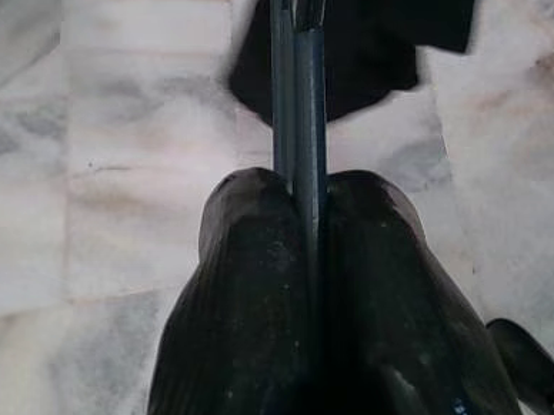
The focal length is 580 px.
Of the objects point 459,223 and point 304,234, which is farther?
point 459,223

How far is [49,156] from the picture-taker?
892mm

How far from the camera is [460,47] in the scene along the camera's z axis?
0.383 m

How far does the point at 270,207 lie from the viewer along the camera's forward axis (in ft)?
0.248

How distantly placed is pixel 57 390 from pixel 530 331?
2.114 ft

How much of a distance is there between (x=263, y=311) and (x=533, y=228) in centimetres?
88.8

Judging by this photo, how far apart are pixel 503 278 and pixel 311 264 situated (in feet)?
2.743

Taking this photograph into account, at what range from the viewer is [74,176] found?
2.888 ft

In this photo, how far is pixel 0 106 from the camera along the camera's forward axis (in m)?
0.925

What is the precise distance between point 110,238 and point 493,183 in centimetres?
58.0

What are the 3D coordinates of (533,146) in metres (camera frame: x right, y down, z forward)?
(0.401, -0.097, 0.912)

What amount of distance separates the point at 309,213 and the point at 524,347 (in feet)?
2.545

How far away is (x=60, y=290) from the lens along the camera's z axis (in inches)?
32.65

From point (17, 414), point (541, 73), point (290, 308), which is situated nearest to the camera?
point (290, 308)

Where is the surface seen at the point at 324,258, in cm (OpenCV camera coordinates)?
(0.6, 0.6, 7.5)

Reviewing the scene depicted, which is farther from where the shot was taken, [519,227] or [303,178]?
[519,227]

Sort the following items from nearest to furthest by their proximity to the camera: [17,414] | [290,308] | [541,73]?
1. [290,308]
2. [17,414]
3. [541,73]

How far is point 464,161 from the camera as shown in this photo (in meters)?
0.903

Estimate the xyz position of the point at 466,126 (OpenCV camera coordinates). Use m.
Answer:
(0.301, -0.130, 0.923)

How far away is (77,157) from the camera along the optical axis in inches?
35.03

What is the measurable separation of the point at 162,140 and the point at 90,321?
0.287 meters

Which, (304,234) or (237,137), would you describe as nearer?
(304,234)

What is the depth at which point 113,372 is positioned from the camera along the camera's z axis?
0.797 metres
